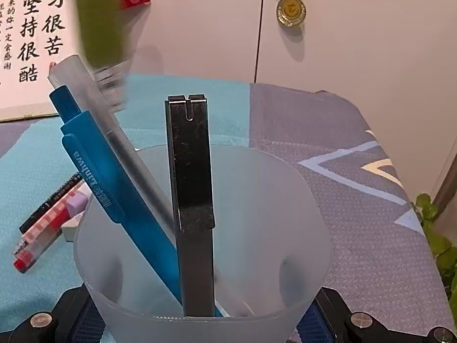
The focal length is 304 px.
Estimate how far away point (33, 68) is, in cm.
32.4
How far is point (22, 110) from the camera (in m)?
0.333
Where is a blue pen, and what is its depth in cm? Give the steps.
Position in the image: (115, 199)
Endpoints: (103, 207), (135, 186)
Apparent size = sqrt((135 - 103)^2 + (207 - 186)^2) = 38 px
True size ≈ 1.1 cm
Distance = focal length * true size / apparent size = 304 * 1.1 / 38 = 8.8 cm
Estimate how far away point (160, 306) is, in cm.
15.0
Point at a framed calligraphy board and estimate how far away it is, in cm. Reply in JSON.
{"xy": [26, 41], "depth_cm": 31.4}
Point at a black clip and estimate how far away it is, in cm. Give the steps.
Position in the image: (192, 189)
Endpoints: (173, 207), (213, 204)
Apparent size = sqrt((213 - 173)^2 + (207 - 204)^2) = 40 px
True size ≈ 1.1 cm
Distance = focal length * true size / apparent size = 304 * 1.1 / 40 = 8.4 cm
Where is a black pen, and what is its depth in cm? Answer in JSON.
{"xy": [51, 202], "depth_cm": 21.5}
